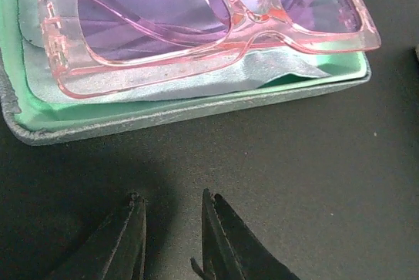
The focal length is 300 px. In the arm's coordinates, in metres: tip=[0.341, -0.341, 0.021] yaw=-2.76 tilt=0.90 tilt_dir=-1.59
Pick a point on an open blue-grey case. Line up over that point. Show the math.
Open blue-grey case: pixel (2, 71)
Spot straight below the gripper: (163, 209)
Error right in the image ≈ -0.054 m
Error up in the image ≈ 0.034 m
Image right, in the arm's axes = (cos(yaw), sin(yaw)) = (cos(-2.76), sin(-2.76)) = (-0.928, -0.372)
Image up, in the arm's axes = (-sin(yaw), cos(yaw)) = (0.372, -0.928)
Move = error right × image right + error up × image up = -0.054 × (-0.928, -0.372) + 0.034 × (0.372, -0.928) = (0.063, -0.011) m
Target = tip + move = (0.341, -0.341) + (0.063, -0.011) = (0.404, -0.352) m
Distance to move = √(0.063² + (-0.011)²) = 0.064 m
Lined up to begin with (within 0.02 m)? 0.064 ≥ 0.02, so no
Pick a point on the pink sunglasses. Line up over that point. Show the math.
Pink sunglasses: pixel (149, 14)
Spot straight below the gripper: (163, 209)
Error right in the image ≈ -0.016 m
Error up in the image ≈ 0.058 m
Image right, in the arm's axes = (cos(yaw), sin(yaw)) = (cos(-2.76), sin(-2.76)) = (-0.928, -0.372)
Image up, in the arm's axes = (-sin(yaw), cos(yaw)) = (0.372, -0.928)
Move = error right × image right + error up × image up = -0.016 × (-0.928, -0.372) + 0.058 × (0.372, -0.928) = (0.036, -0.048) m
Target = tip + move = (0.341, -0.341) + (0.036, -0.048) = (0.377, -0.389) m
Distance to move = √(0.036² + (-0.048)²) = 0.060 m
Lined up to begin with (within 0.02 m)? 0.060 ≥ 0.02, so no
